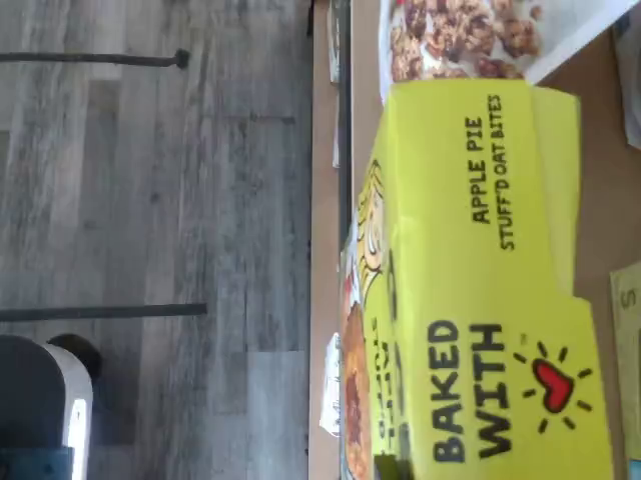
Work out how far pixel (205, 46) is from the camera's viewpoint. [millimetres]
1134

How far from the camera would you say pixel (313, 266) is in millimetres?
968

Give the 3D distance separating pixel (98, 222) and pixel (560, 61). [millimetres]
950

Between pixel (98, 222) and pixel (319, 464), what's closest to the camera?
pixel (319, 464)

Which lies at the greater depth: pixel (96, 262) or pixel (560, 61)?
pixel (96, 262)

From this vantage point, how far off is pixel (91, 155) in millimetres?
1065

